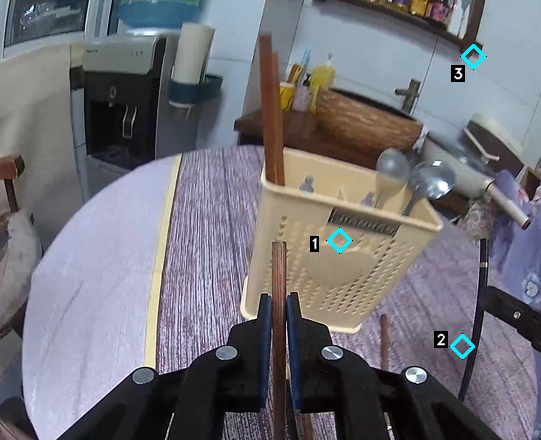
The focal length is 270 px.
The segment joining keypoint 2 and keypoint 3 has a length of 1.169m.
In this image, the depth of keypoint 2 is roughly 0.261m.
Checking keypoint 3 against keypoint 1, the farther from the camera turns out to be keypoint 3.
